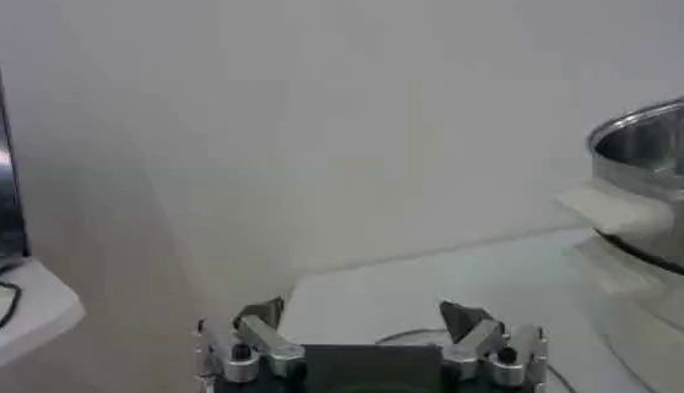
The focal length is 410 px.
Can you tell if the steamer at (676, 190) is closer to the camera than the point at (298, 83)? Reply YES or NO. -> YES.
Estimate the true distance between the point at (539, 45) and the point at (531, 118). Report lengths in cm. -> 10.4
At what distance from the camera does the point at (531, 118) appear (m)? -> 0.621
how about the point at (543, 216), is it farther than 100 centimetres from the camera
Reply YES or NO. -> NO.
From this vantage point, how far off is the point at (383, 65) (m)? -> 0.626
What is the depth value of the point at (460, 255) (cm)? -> 68.1
